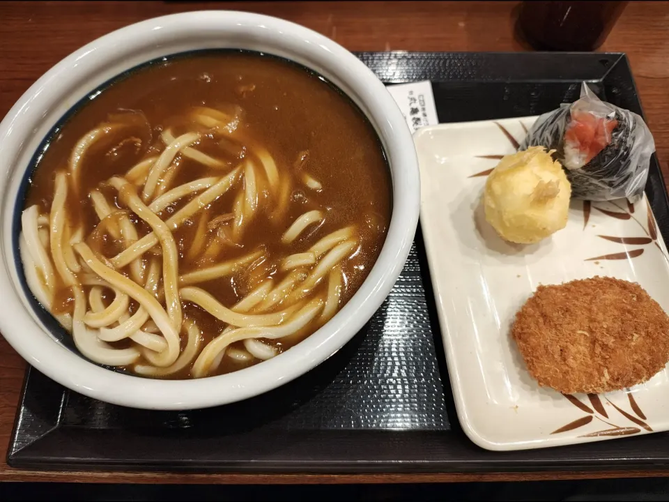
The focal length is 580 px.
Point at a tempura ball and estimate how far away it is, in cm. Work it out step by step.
Position in the image: (527, 196)
Endpoints: (516, 242), (539, 146)
Size in pixels = √((539 - 516)² + (242 - 146)²) = 99 px
Physical size ≈ 6.1 cm
Distance = focal length × physical size / size in pixels = 580 × 6.1 / 99 = 35.7 cm
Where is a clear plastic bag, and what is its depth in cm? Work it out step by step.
Position in the image: (597, 148)
Endpoints: (543, 114), (646, 178)
Size in pixels = √((646 - 543)² + (178 - 114)²) = 121 px
Physical size ≈ 7.7 cm
Distance = focal length × physical size / size in pixels = 580 × 7.7 / 121 = 36.9 cm
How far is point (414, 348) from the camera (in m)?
0.339
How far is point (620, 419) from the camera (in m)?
0.328
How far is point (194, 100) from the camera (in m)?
0.333
